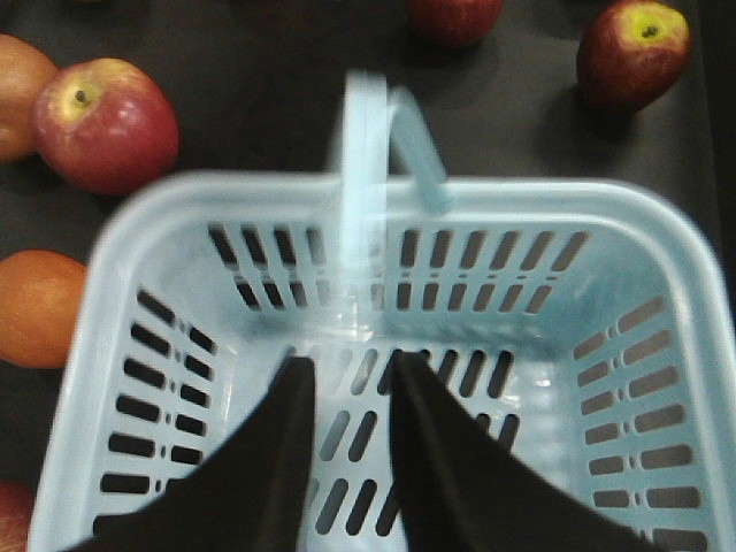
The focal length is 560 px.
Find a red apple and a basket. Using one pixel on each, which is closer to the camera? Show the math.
Red apple: at (106, 127), depth: about 38.3 cm
Basket: at (560, 301), depth: about 33.4 cm
Comparison: 33.4 < 38.3
Answer: basket
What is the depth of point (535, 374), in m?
0.37
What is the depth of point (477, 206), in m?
0.27
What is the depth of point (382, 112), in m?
0.18
